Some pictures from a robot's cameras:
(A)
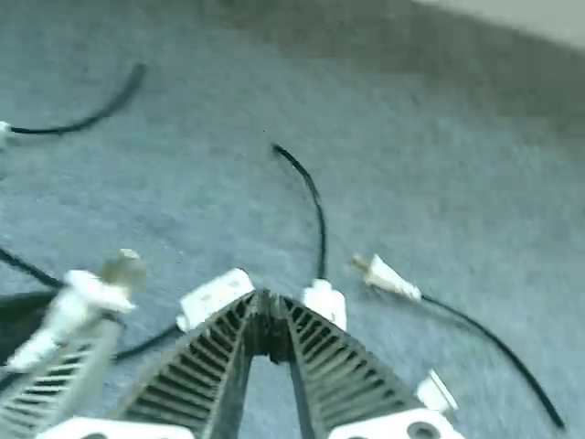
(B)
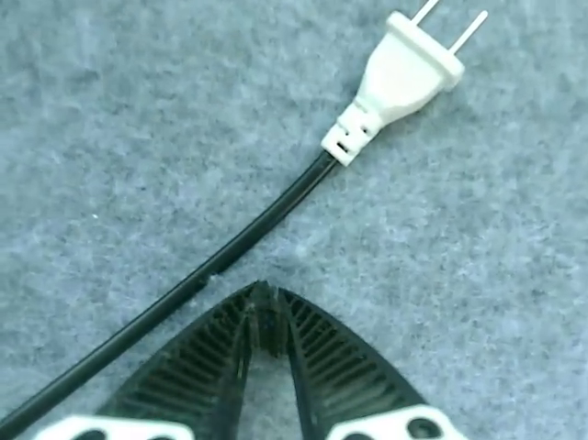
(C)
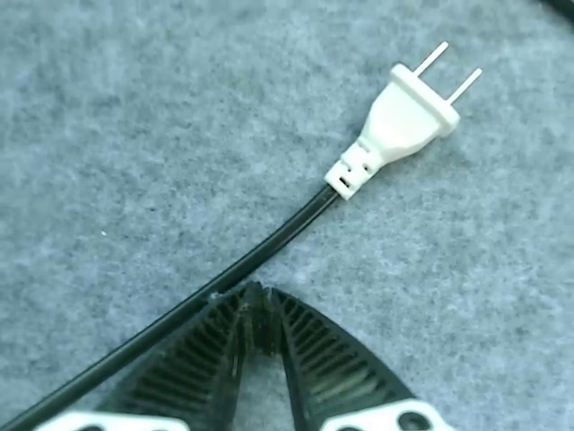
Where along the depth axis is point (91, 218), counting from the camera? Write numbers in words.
one hundred twenty-six millimetres

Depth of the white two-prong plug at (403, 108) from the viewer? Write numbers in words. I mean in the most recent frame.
one hundred eighteen millimetres

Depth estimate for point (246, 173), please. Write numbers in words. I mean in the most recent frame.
one hundred twenty-nine millimetres

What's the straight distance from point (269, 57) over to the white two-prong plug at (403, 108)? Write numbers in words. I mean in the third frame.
forty-seven millimetres

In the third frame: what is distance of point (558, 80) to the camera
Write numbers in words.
one hundred thirty-five millimetres

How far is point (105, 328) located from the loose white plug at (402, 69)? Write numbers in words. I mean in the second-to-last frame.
one hundred seventeen millimetres

